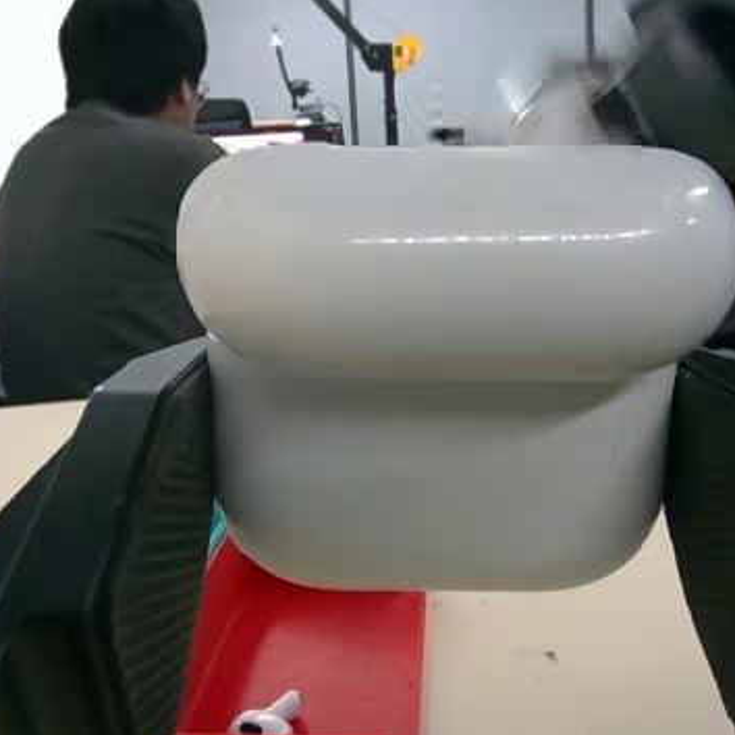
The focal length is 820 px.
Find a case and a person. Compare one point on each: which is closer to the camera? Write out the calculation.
Case: pixel (439, 362), depth ~ 7.7 cm
Person: pixel (106, 229), depth ~ 89.8 cm
Depths: 7.7 < 89.8
Closer: case
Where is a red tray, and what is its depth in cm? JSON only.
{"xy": [337, 644], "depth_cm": 34.2}
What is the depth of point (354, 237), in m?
0.075
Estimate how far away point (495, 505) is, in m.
0.086
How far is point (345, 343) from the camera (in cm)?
7.6
